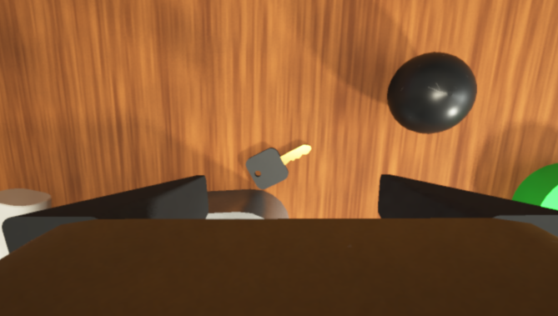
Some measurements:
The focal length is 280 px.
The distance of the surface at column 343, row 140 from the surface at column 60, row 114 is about 17.4 cm.
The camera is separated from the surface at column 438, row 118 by 12.3 cm.
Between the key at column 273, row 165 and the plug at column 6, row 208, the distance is 15.6 cm.
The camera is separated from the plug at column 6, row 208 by 16.6 cm.
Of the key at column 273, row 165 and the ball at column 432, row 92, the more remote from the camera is the key.
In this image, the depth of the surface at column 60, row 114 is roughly 17.6 cm.
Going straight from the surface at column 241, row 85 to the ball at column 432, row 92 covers 10.0 cm.
